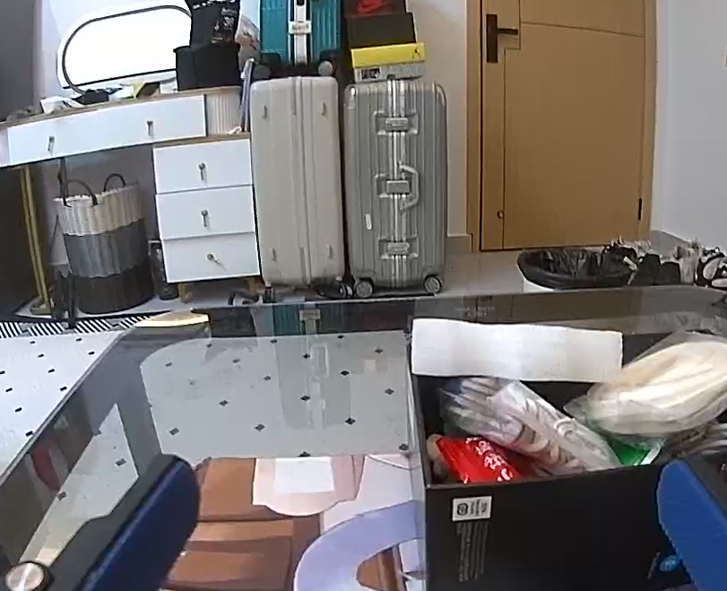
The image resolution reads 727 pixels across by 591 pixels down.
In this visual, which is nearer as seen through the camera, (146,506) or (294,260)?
(146,506)

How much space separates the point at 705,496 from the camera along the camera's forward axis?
82 mm

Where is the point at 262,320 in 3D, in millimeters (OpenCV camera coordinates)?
(-102, 25, 547)

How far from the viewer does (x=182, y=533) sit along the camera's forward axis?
0.312 feet

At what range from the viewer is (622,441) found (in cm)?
21.2

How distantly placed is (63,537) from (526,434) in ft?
0.788

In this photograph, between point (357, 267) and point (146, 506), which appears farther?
point (357, 267)

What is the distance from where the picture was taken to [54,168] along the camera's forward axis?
6.641 ft

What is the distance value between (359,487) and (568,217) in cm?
236.1

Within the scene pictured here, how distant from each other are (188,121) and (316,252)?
0.630 meters

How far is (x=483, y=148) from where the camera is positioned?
2270 millimetres

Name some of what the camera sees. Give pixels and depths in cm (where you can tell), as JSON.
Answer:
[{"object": "white foam block", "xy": [515, 349], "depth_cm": 21.9}, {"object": "red packet", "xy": [480, 461], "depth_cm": 20.4}, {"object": "glass table", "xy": [255, 385]}]

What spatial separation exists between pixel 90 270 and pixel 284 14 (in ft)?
3.659

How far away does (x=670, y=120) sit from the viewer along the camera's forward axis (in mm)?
2146

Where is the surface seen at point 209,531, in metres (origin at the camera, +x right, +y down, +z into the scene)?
(-0.079, 0.116, 0.249)

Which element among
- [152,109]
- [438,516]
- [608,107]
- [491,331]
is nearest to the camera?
[438,516]

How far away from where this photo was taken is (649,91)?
86.70 inches

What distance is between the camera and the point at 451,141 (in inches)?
88.57
